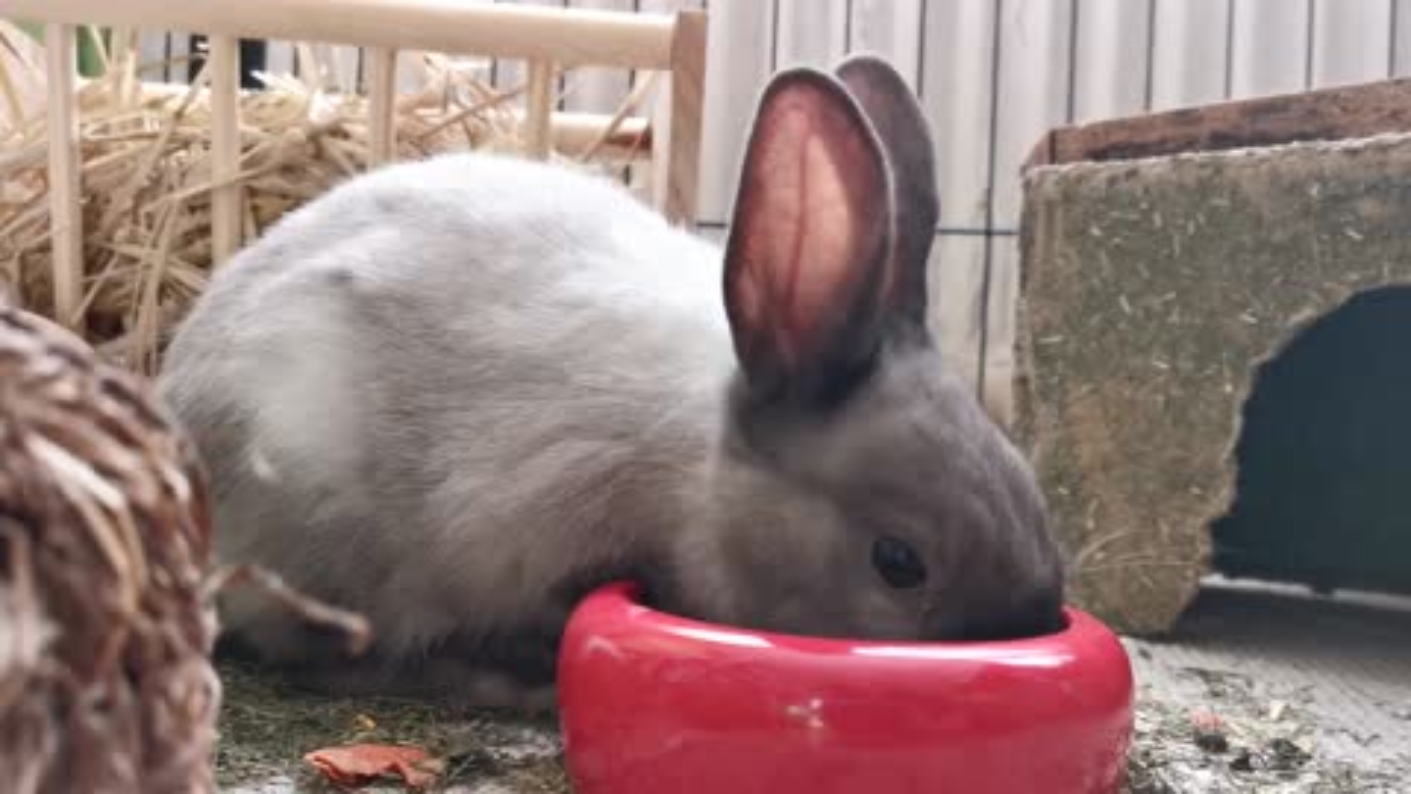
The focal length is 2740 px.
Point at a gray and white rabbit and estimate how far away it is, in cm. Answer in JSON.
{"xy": [604, 410], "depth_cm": 80.6}
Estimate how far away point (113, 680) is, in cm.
47.3
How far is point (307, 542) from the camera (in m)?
0.820
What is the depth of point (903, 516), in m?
0.734
